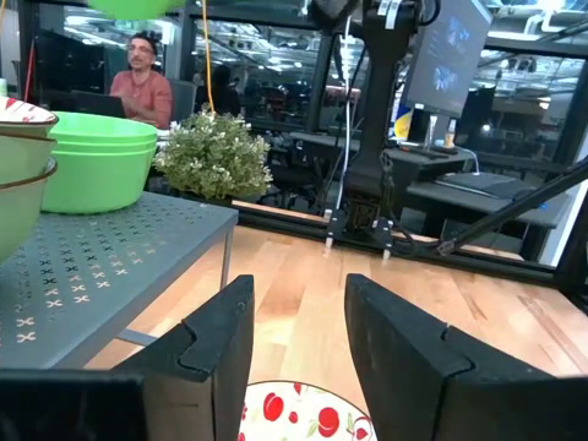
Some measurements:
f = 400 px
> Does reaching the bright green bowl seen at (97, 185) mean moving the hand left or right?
Left.
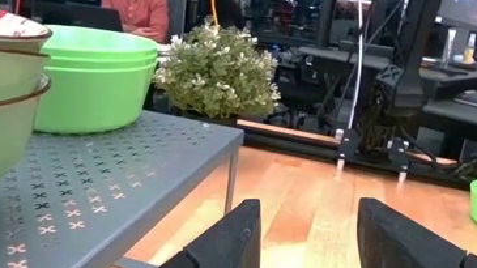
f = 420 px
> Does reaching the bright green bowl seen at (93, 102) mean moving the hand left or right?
Left.
